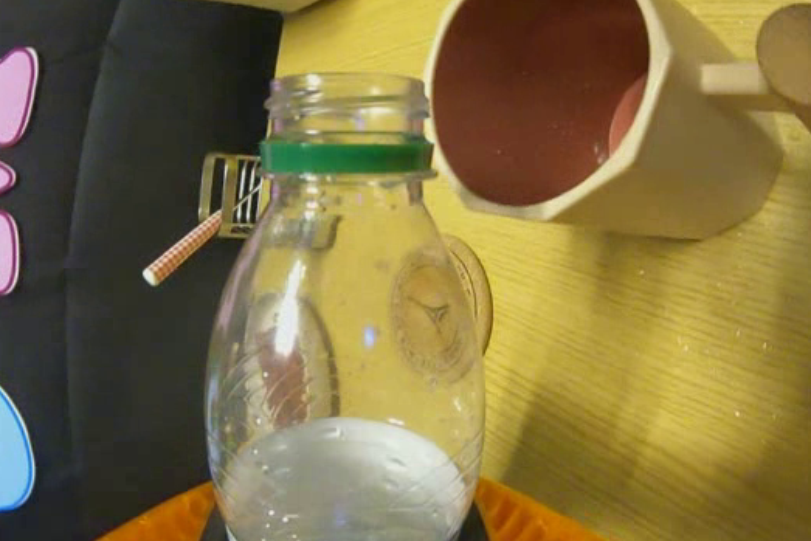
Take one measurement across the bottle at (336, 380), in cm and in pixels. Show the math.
Real size: about 5.5 cm
Opposite edges: (207, 380), (481, 380)
Size in the image = 481 - 207 = 274 px
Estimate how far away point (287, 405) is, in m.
0.088
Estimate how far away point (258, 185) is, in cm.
41.2
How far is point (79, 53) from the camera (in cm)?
55.6
